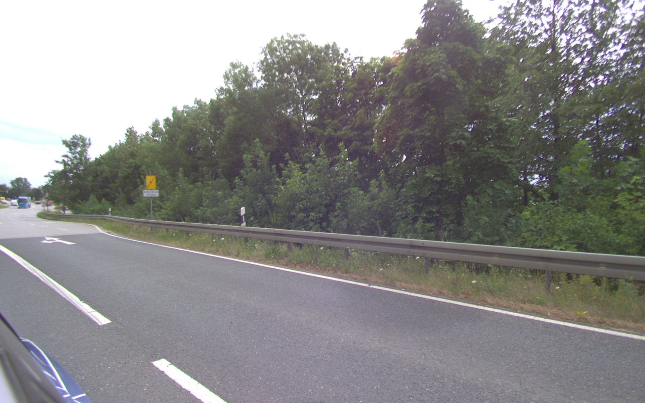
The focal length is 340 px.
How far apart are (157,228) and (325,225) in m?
8.01

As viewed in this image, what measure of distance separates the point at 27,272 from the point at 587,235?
461 inches

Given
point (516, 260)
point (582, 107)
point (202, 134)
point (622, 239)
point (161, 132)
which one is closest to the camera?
point (516, 260)

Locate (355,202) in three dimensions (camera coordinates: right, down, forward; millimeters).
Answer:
(1157, 60, 10087)

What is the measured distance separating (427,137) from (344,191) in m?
3.13

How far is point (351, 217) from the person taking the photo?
1057 centimetres

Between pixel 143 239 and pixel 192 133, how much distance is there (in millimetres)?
18014

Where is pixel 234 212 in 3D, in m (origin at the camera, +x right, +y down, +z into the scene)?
(-3.56, 0.51, 14.37)

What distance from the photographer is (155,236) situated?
46.4ft

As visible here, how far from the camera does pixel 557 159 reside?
38.7 feet

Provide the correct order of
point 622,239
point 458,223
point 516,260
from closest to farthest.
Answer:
point 516,260 → point 622,239 → point 458,223

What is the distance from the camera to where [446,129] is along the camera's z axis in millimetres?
8675

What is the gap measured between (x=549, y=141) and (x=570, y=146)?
0.69 metres

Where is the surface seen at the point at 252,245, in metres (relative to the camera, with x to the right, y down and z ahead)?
(-1.97, 1.33, 10.17)

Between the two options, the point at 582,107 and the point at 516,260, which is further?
the point at 582,107

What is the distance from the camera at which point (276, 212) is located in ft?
40.8

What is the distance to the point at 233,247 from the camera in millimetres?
10432

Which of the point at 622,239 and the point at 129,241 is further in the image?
the point at 129,241

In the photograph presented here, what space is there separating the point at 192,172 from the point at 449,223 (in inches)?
1054

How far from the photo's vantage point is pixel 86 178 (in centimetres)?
4518

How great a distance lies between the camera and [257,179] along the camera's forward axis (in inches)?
555

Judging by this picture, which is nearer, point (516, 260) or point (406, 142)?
point (516, 260)

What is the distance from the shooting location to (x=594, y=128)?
13353 mm
